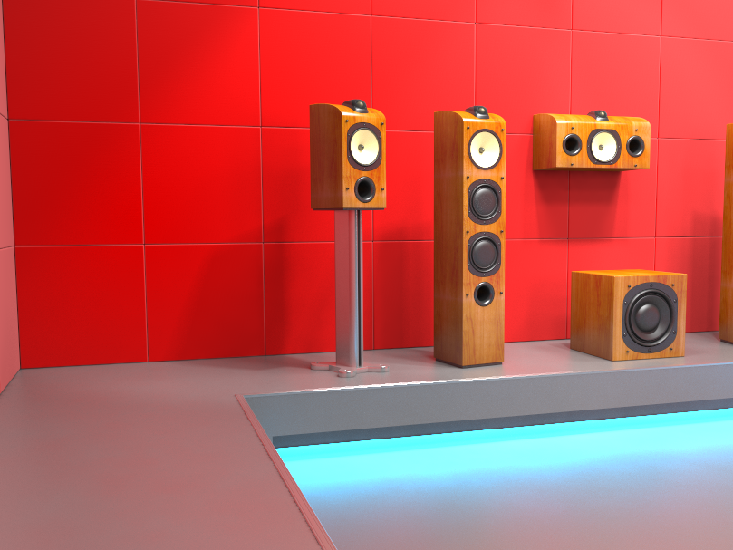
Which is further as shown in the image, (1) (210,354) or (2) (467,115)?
(1) (210,354)

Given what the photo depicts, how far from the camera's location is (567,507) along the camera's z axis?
2.34 meters

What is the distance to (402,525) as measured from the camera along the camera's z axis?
221 centimetres

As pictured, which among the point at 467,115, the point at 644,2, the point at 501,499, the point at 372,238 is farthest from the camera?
the point at 644,2

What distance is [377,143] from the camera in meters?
3.10

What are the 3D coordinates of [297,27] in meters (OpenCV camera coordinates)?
(-0.30, -1.07, 3.51)

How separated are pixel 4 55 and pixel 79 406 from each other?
1.50 meters

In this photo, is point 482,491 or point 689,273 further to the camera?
point 689,273

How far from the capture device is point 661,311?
11.2ft

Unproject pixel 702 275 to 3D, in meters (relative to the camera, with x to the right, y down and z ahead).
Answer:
(1.76, 0.00, 4.17)

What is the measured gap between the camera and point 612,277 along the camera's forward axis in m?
3.33

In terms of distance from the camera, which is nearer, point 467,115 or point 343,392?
point 343,392

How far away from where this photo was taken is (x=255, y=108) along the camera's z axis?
3485 millimetres

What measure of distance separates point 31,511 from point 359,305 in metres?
1.67

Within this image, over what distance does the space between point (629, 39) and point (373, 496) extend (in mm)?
2689

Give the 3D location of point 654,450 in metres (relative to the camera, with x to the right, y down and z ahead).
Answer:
(1.06, 0.64, 2.91)

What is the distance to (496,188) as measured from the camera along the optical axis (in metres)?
3.23

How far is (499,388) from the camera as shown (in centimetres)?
302

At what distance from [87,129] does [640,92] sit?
2606 mm

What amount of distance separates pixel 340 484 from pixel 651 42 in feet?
9.05

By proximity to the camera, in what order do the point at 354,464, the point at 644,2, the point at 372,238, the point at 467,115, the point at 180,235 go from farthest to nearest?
the point at 644,2, the point at 372,238, the point at 180,235, the point at 467,115, the point at 354,464

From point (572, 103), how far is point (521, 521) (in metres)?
2.32

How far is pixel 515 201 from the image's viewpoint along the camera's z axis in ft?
12.6
